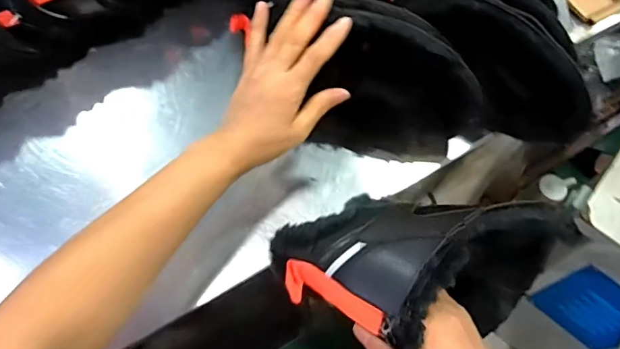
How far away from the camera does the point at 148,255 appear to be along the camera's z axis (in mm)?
373

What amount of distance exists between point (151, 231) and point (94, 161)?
0.709ft

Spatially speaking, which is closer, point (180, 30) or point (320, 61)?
point (320, 61)

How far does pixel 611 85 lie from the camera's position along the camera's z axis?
1.383 m

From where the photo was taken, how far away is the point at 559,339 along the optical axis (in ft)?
3.560

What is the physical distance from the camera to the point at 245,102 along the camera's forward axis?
1.359 feet

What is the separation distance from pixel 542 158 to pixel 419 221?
3.621 feet

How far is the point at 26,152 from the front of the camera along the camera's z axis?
0.527 metres

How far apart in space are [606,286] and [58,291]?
0.730 metres

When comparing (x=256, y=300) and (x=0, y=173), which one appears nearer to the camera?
(x=0, y=173)

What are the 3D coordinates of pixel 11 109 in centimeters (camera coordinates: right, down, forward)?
(-33.8, -7.5, 54.8)

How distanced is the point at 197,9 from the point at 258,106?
29.7 centimetres

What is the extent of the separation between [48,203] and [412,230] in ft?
1.304

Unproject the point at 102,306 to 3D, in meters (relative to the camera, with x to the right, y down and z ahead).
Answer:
(-0.145, 0.091, 0.348)

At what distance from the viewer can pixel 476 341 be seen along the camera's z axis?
0.327 metres

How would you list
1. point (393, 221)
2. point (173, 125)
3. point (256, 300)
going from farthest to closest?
point (256, 300) → point (173, 125) → point (393, 221)

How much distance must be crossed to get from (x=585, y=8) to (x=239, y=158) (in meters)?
0.488

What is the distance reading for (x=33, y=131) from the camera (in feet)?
1.759

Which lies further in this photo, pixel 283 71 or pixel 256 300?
pixel 256 300

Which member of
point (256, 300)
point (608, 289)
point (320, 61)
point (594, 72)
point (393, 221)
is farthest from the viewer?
point (594, 72)

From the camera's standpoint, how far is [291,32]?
1.356ft

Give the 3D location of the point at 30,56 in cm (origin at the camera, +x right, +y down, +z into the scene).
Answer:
(-31.6, -13.5, 54.2)

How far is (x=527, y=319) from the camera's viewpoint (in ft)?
3.743
